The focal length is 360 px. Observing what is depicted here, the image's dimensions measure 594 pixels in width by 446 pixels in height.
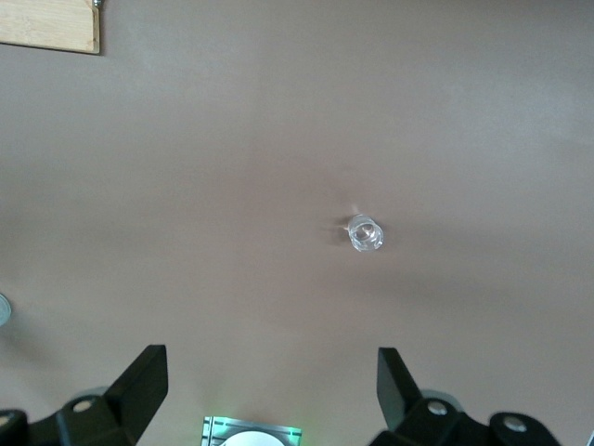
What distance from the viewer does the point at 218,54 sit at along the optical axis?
0.534 meters

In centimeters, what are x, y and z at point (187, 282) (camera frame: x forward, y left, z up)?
(63.0, 19.8, -10.1)

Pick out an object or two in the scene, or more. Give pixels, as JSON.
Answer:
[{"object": "glass", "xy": [365, 232]}]

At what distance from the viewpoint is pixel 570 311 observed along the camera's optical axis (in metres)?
0.644

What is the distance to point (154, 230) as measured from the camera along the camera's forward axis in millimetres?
606

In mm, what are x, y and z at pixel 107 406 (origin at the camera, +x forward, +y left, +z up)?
(104, 56, -53)

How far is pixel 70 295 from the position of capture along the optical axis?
638 millimetres

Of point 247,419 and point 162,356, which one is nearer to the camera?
point 162,356

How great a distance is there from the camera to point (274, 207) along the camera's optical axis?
1.952ft

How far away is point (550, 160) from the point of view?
1.881ft

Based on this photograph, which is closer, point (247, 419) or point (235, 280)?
point (235, 280)

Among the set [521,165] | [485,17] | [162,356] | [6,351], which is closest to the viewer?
[162,356]

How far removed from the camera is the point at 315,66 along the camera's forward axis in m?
0.538

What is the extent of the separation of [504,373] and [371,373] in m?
0.253

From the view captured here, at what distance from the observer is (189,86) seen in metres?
0.546

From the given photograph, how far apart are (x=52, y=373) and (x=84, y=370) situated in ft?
0.206

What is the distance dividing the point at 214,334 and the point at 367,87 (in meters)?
0.496

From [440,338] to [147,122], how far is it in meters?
0.628
